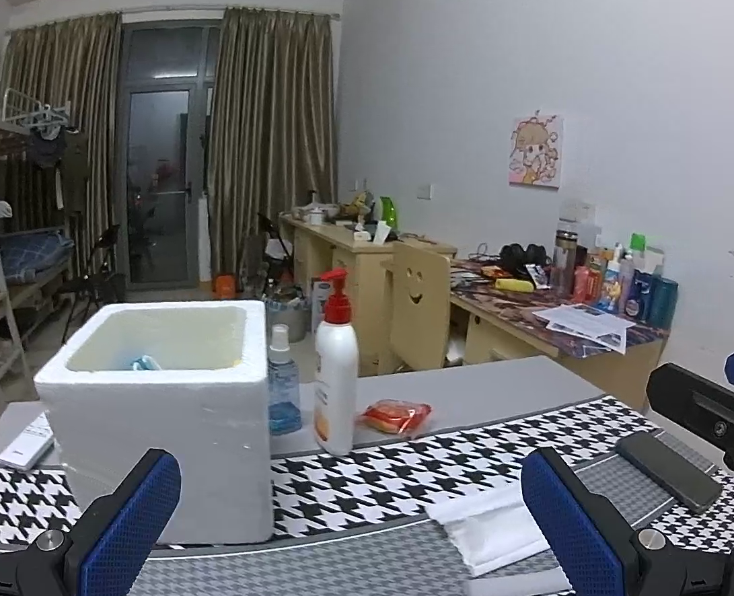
[INFO] the spot at column 414, row 101 depth from viewpoint: 2.4 m
[INFO] depth difference (the spot at column 108, row 157 farther than the spot at column 428, row 332): 1.7 m
[INFO] camera range to the spot at column 464, row 386: 0.6 m
[INFO] far object the spot at column 634, row 268 vs the spot at column 449, row 165: the spot at column 449, row 165
[INFO] point-to-point distance the spot at column 449, row 165–the spot at column 303, row 369: 1.4 m
[INFO] d(the spot at column 414, row 101, the spot at column 108, row 157): 2.6 m
[INFO] the spot at column 303, row 369 depth estimate: 2.3 m
